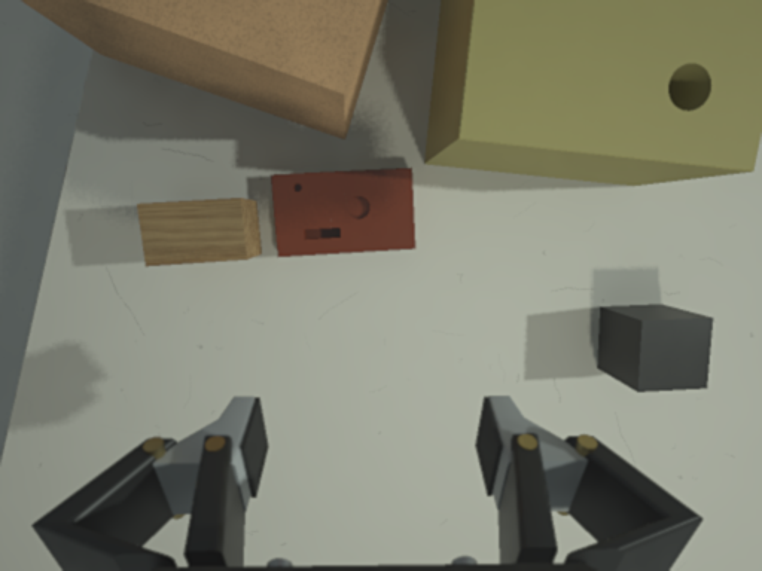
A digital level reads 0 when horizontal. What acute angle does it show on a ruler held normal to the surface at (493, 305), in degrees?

90

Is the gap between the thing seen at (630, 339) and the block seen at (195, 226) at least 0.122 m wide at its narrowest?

Yes

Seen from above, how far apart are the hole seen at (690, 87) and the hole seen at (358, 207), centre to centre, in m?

0.140

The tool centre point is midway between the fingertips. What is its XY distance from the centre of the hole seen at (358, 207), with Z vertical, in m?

0.067

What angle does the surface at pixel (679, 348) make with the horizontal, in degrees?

0

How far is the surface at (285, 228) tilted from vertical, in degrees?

90

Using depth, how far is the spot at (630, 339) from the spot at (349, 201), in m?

0.173

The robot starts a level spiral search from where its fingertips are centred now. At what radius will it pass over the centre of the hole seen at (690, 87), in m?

0.174

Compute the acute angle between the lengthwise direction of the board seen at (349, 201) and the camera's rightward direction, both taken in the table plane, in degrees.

3

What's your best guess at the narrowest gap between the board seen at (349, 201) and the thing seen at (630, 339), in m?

0.122

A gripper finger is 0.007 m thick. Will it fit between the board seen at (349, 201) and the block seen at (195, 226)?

Yes

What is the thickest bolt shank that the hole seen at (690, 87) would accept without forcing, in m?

0.019

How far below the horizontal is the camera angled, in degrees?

81

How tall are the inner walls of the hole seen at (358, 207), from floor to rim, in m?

0.003

